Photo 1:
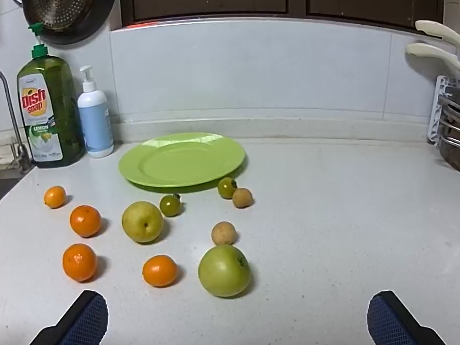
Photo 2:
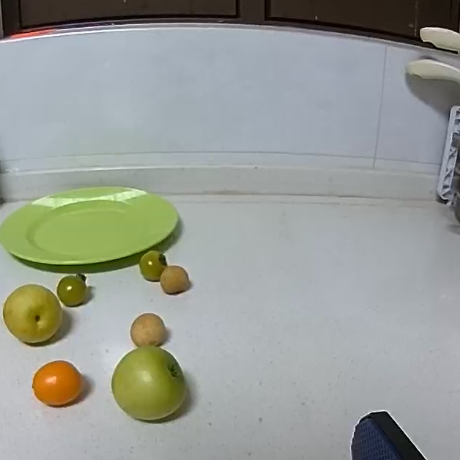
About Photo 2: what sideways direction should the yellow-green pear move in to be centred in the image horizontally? right
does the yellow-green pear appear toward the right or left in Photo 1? left
